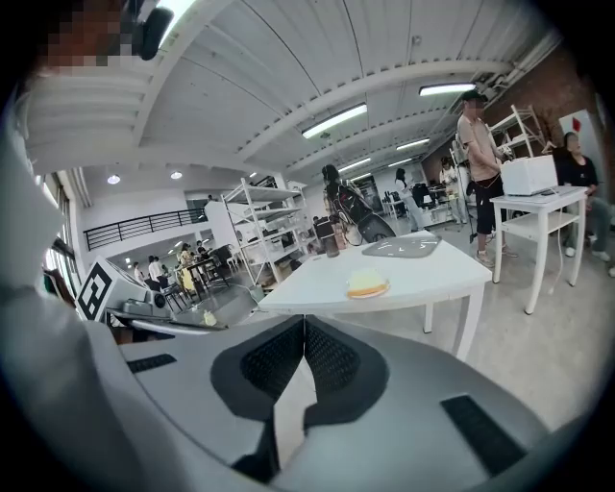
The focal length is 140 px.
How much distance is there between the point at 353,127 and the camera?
2965mm

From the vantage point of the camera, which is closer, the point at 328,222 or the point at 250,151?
the point at 328,222

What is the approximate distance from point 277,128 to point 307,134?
1.790 ft

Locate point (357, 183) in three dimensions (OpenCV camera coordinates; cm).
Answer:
(234.2, -269.5, 607.9)

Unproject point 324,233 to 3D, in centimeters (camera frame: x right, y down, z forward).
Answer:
(11.3, -6.1, 88.9)

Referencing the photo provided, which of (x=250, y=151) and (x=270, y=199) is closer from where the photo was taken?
(x=250, y=151)

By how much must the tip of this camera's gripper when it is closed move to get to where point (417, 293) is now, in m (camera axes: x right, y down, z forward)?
(0.316, 0.087, 0.227)

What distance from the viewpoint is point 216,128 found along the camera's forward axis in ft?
5.785

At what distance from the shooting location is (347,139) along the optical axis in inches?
136.54

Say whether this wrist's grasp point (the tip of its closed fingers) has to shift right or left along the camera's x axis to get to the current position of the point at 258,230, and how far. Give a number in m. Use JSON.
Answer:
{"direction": "left", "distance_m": 0.714}

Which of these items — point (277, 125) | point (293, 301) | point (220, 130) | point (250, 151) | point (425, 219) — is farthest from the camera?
point (425, 219)

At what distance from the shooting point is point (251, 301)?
2282mm

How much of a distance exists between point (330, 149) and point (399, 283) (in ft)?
14.409

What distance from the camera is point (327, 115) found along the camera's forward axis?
2.328 metres

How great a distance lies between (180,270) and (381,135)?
6.417 meters

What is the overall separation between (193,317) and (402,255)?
2689mm

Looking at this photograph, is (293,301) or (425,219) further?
(425,219)

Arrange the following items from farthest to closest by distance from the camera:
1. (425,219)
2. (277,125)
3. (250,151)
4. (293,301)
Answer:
(425,219) → (250,151) → (277,125) → (293,301)

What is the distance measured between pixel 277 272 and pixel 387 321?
1688mm

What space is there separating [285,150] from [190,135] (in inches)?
88.55

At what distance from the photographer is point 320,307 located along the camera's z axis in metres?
0.474

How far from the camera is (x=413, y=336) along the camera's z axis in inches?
33.30

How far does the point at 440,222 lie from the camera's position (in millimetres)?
2877

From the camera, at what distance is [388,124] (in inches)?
113.70

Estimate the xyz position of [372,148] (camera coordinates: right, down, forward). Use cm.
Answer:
(241.2, -343.0, 447.4)

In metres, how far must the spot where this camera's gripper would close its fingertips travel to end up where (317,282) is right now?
0.542

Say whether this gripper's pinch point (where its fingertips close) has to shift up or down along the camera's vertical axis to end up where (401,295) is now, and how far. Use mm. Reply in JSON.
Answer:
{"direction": "down", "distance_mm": 95}
